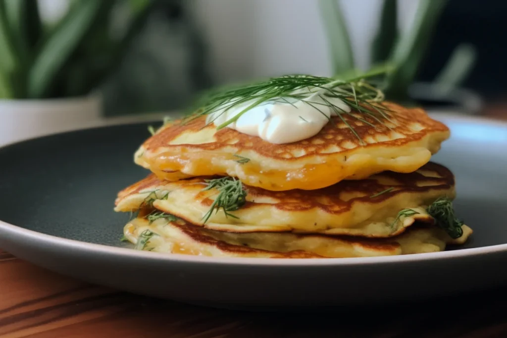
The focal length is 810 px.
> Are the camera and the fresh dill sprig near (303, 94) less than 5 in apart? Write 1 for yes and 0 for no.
0
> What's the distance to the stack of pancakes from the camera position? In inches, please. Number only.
10.1
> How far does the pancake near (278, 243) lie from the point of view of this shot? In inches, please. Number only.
9.8
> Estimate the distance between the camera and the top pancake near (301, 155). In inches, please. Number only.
9.8
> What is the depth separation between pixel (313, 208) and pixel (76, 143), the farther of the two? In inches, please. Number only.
4.3
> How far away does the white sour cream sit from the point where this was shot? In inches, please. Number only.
10.0
